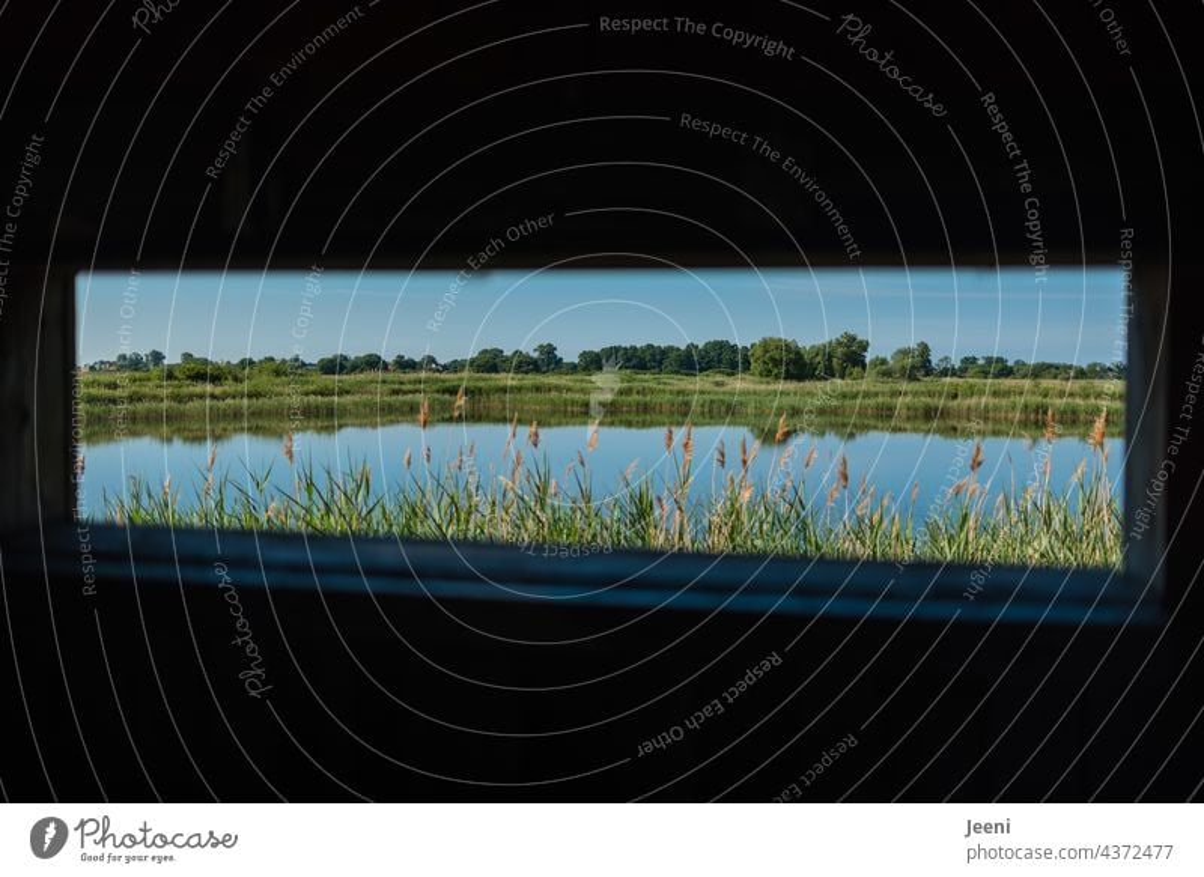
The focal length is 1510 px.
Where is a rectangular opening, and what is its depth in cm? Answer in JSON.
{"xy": [617, 411], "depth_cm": 142.5}
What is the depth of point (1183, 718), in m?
1.404
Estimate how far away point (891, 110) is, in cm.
140.3
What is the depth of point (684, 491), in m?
1.428
